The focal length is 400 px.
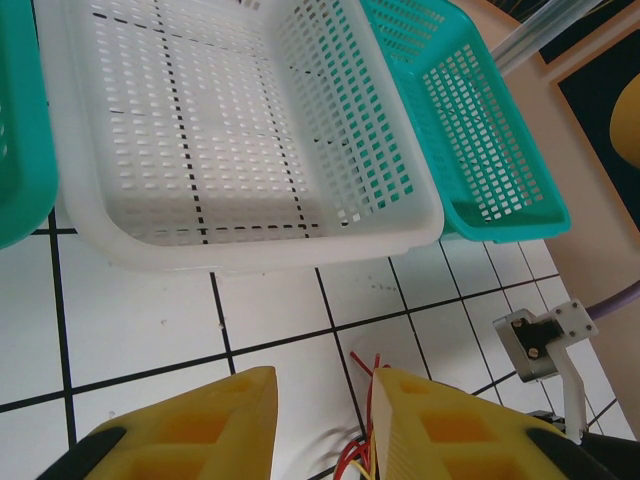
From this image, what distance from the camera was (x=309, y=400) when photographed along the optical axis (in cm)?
30.6

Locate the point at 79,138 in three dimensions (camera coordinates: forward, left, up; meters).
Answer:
(0.175, 0.107, 0.046)

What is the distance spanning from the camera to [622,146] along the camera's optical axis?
639 mm

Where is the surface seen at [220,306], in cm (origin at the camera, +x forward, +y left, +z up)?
(29.4, 7.3, -4.8)

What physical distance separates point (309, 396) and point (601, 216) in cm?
62.6

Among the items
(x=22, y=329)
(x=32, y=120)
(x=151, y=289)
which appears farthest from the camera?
(x=151, y=289)

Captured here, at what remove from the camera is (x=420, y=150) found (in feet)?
1.11

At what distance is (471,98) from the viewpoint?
1.836 ft

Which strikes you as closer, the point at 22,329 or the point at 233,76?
the point at 22,329

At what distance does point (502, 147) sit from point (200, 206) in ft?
1.38

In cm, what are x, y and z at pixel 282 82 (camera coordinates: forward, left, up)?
(42.4, 3.8, 17.2)

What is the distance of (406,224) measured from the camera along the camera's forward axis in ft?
1.04

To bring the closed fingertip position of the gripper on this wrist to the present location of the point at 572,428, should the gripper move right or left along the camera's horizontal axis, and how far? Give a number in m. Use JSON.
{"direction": "right", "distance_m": 0.146}

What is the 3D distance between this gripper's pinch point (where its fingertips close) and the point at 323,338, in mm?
247

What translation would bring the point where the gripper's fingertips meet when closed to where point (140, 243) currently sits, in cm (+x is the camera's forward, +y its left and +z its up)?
(8.0, 8.0, 3.4)

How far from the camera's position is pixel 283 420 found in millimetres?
287

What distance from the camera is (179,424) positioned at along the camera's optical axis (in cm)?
7.0

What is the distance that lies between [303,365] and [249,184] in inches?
6.32

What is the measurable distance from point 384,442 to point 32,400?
218mm

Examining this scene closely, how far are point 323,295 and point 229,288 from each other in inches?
3.50

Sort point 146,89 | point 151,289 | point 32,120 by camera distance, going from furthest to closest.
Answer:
point 146,89
point 151,289
point 32,120

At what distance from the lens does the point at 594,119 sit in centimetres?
66.8

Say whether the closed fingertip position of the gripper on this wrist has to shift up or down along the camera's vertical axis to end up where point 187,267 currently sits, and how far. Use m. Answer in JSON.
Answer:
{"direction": "up", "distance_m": 0.023}

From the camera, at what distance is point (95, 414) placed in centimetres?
22.5

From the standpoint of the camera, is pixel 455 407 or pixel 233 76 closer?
pixel 455 407

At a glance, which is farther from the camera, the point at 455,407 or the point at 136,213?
the point at 136,213

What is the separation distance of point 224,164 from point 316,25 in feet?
0.60
